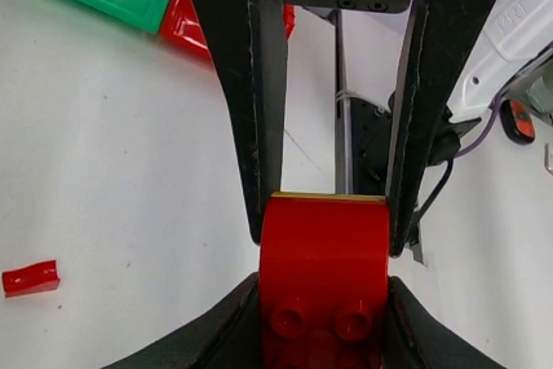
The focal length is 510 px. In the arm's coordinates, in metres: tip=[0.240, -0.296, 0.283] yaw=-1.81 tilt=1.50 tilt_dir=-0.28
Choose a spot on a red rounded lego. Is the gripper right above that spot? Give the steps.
Red rounded lego: at (322, 299)
Going straight down, the gripper lands at: (324, 284)
Gap right in the picture ≈ -0.009 m
Gap up in the picture ≈ -0.014 m
Picture right, in the arm's axes = (cos(yaw), sin(yaw)) = (cos(-1.81), sin(-1.81)) = (-0.237, -0.972)
Picture up, in the arm's axes = (-sin(yaw), cos(yaw)) = (0.972, -0.237)
Move = gap right × picture right + gap up × picture up = -0.009 × (-0.237, -0.972) + (-0.014) × (0.972, -0.237) = (-0.011, 0.012) m
Goal = tip + move = (0.240, -0.296) + (-0.011, 0.012) = (0.229, -0.284) m
Length of the move = √((-0.011)² + 0.012²) = 0.016 m
Lined up (within 0.02 m)? 0.016 < 0.02, so yes
